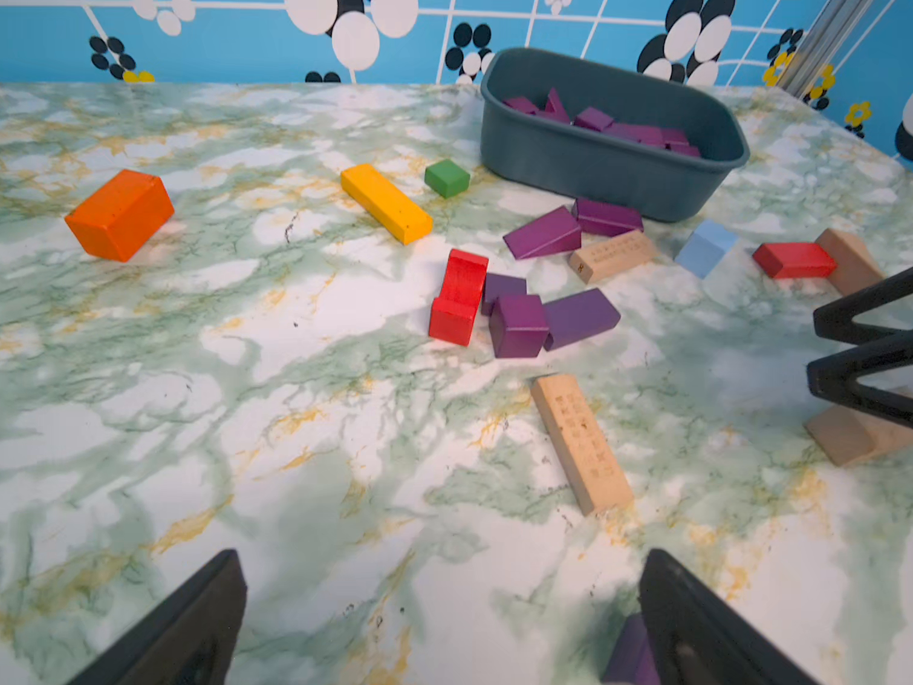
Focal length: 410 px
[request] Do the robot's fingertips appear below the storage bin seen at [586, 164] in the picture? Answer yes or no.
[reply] Yes
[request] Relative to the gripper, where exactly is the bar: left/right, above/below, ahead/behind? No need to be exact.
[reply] 15 cm right / 1 cm up / 31 cm forward
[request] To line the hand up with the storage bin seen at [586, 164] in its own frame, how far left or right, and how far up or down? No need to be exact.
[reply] 14 cm right / 5 cm up
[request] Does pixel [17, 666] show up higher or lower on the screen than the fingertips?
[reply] Lower
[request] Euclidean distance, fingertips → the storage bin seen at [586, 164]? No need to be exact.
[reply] 36 cm
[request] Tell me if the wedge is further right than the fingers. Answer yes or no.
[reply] Yes
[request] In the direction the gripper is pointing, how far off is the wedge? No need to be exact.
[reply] 28 cm
